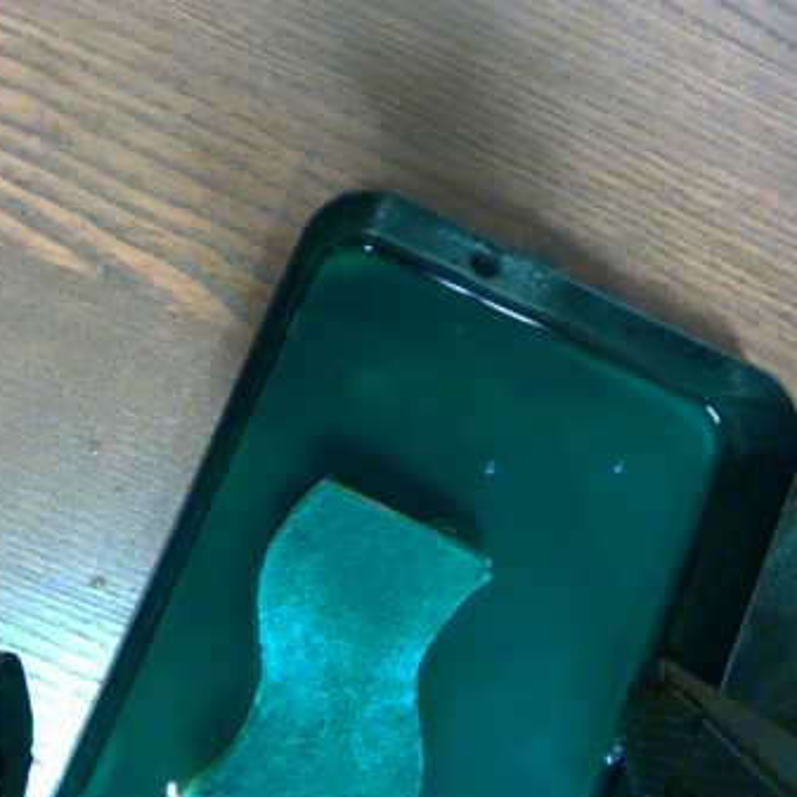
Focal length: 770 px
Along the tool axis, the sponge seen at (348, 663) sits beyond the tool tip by 11.8 centimetres.
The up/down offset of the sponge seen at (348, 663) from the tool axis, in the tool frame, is 10.5 centimetres down.
